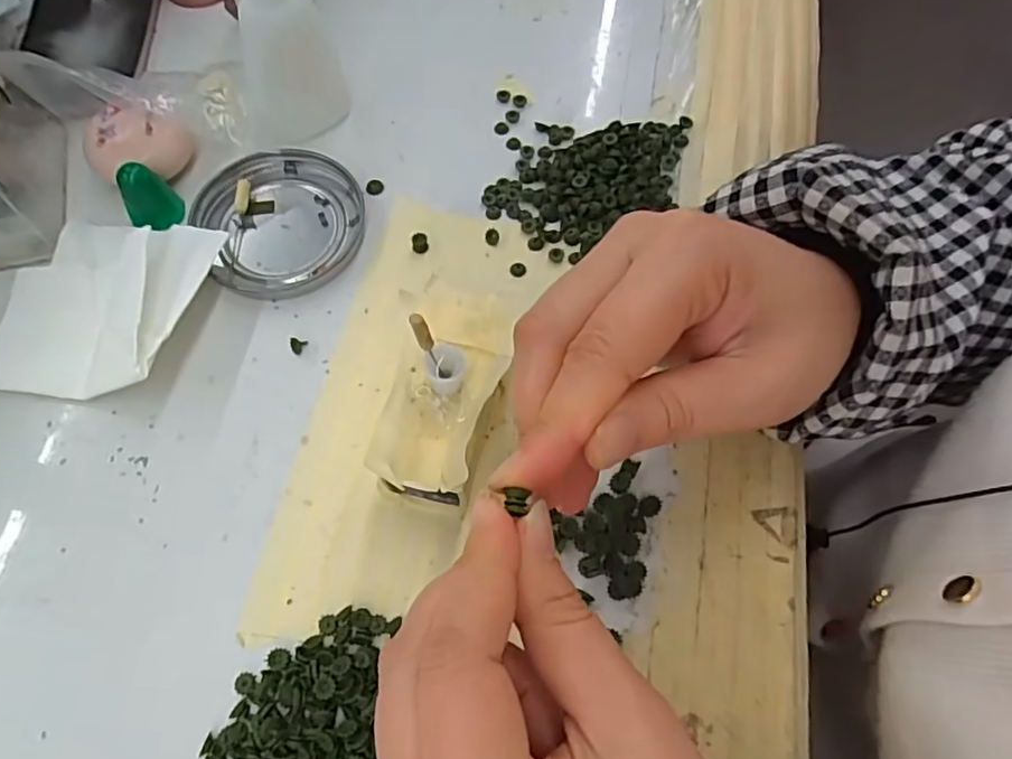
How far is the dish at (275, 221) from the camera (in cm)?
29.8
